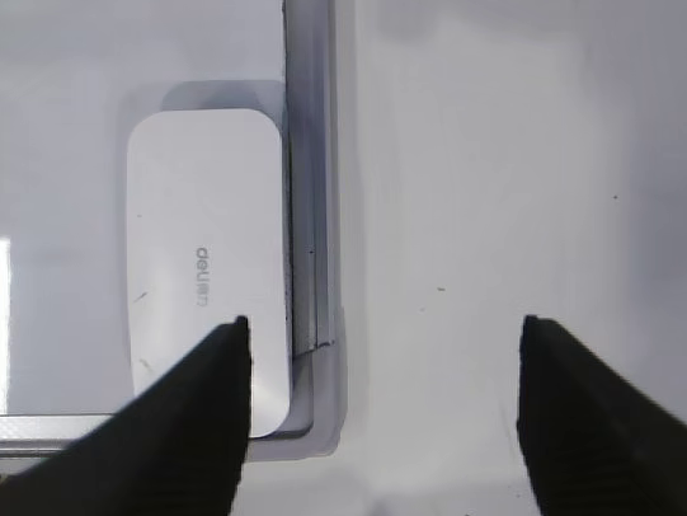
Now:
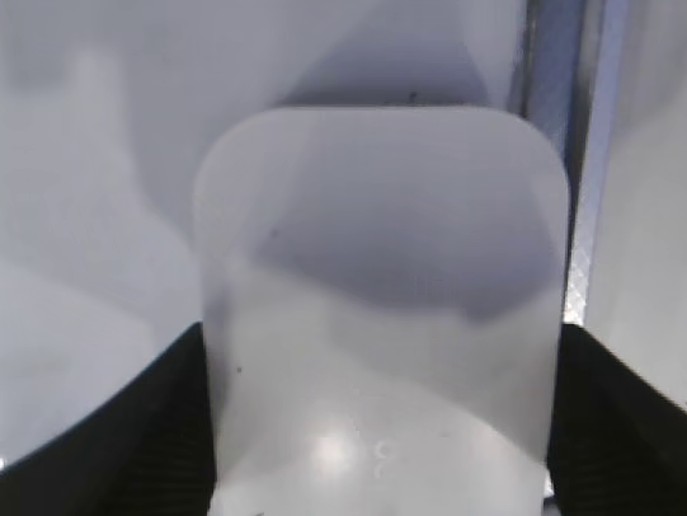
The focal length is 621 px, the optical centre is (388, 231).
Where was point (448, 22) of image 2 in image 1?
[257, 93]
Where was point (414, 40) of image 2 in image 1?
[242, 100]
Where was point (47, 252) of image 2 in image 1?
[73, 198]
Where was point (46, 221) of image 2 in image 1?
[75, 183]
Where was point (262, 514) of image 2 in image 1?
[145, 289]
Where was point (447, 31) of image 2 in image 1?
[256, 96]
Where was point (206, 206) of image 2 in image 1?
[135, 144]
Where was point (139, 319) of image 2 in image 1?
[110, 235]
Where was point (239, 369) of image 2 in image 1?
[139, 215]
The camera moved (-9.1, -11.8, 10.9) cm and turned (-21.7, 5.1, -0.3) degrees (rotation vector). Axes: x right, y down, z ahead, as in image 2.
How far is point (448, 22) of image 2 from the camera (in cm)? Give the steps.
In image 1: (257, 93)
Lens distortion: small
Corrected for the turn = (257, 93) rotated by (21.7, -5.1, 0.3) degrees = (169, -201)
Disparity in x = 169 - 448 = -279 px
Pixels from centre = 169 - 388 = -219 px
Depth = (focal length · move right - pixels from centre · move ahead) / disparity = (621 · (-9.1) - (-219) · 10.9) / (-279) = (-5651.1 - (-2387.1)) / (-279) = -3264 / (-279) = 11.7 cm
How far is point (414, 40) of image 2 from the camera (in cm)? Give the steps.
In image 1: (242, 100)
Lens distortion: small
Corrected for the turn = (242, 100) rotated by (21.7, -5.1, 0.3) degrees = (151, -192)
Disparity in x = 151 - 414 = -263 px
Pixels from centre = 151 - 388 = -237 px
Depth = (focal length · move right - pixels from centre · move ahead) / disparity = (621 · (-9.1) - (-237) · 10.9) / (-263) = (-5651.1 - (-2583.3)) / (-263) = -3067.8 / (-263) = 11.7 cm
